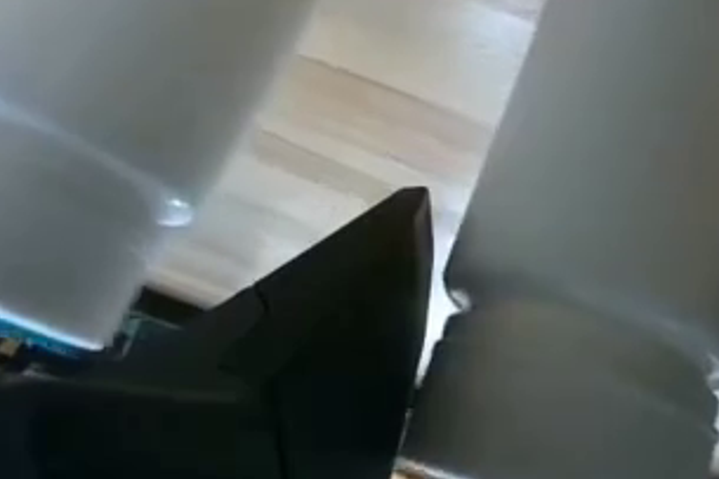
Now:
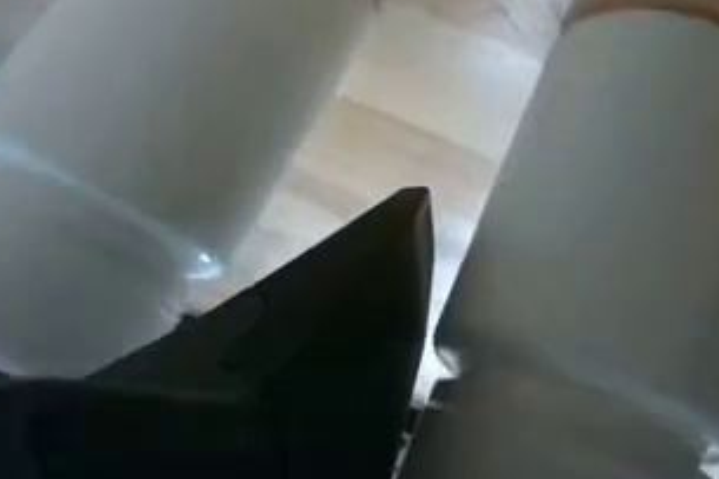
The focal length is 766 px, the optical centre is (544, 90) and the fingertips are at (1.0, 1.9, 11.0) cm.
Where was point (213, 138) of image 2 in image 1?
[181, 88]
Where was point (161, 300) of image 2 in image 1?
[136, 243]
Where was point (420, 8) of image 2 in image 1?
out of view
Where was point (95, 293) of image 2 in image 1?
[74, 237]
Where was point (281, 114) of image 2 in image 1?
[248, 72]
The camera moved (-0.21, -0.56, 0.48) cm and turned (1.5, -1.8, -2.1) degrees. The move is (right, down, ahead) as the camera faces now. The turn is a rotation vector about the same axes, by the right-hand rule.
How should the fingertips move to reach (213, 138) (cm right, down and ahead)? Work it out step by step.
Same point in image 1: (181, 88)
Lens distortion: small
With the camera's turn undone = (181, 88) rotated by (-1.5, 1.8, 2.1) degrees = (210, 95)
Parallax in y = 95 − 138 = -43 px
Pixels from centre = 95 − 90 = 5 px
Depth = (focal length × move down − pixels from centre × move ahead) / parallax = (766 × (-0.56) − 5 × 0.48) / (-43) = (-428.96 − 2.4) / (-43) = -431.36 / (-43) = 10.0 cm
Right of the camera = (x − centre x) × depth / focal length = (213 − 544) × 10.0 / 766 = -4.3 cm
Down from the camera = (y − centre y) × depth / focal length = (138 − 90) × 10.0 / 766 = 0.6 cm
From the fingertips = (right, down, depth) − fingertips = (-4.3, 0.6, 10.0) − (1.0, 1.9, 11.0) = (-5.3, -1.3, -1.0) cm
Would the fingertips close on that exact spot? no
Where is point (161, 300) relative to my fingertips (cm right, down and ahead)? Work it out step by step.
Same point in image 1: (136, 243)
Lens distortion: small
With the camera's turn undone = (136, 243) rotated by (-1.5, 1.8, 2.1) degrees = (159, 247)
Parallax in y = 247 − 300 = -53 px
Pixels from centre = 247 − 90 = 157 px
Depth = (focal length × move down − pixels from centre × move ahead) / parallax = (766 × (-0.56) − 157 × 0.48) / (-53) = (-428.96 − 75.36) / (-53) = -504.32 / (-53) = 9.5 cm
Right of the camera = (x − centre x) × depth / focal length = (161 − 544) × 9.5 / 766 = -4.8 cm
Down from the camera = (y − centre y) × depth / focal length = (300 − 90) × 9.5 / 766 = 2.6 cm
From the fingertips = (right, down, depth) − fingertips = (-4.8, 2.6, 9.5) − (1.0, 1.9, 11.0) = (-5.8, 0.7, -1.5) cm
Would the fingertips close on that exact spot? no
